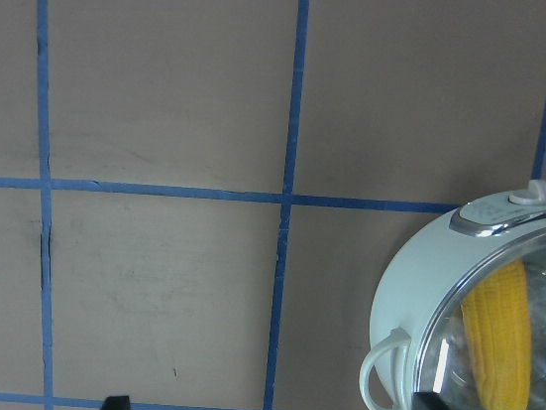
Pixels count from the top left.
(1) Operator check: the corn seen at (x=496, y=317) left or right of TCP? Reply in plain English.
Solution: Aligning the TCP with the corn seen at (x=496, y=317) requires a shift to the right.
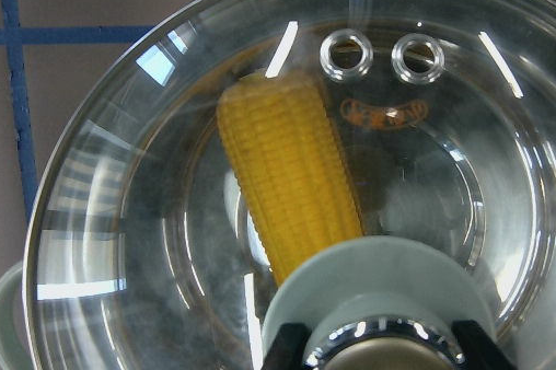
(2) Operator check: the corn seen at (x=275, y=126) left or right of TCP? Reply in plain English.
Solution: Aligning the TCP with the corn seen at (x=275, y=126) requires a shift to the left.
